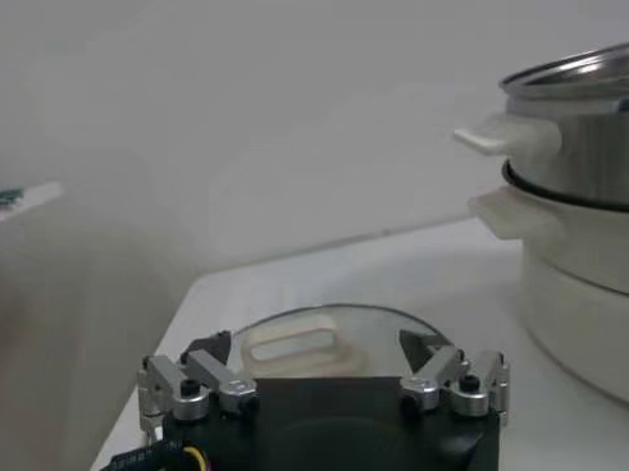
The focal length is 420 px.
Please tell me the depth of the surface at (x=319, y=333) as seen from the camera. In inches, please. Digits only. 14.3
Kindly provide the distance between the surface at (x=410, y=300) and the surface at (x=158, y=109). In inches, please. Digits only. 17.4
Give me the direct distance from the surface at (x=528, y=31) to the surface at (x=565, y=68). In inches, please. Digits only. 9.6
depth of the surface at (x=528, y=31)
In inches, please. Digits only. 23.4
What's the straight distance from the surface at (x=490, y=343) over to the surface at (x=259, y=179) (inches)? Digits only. 15.8
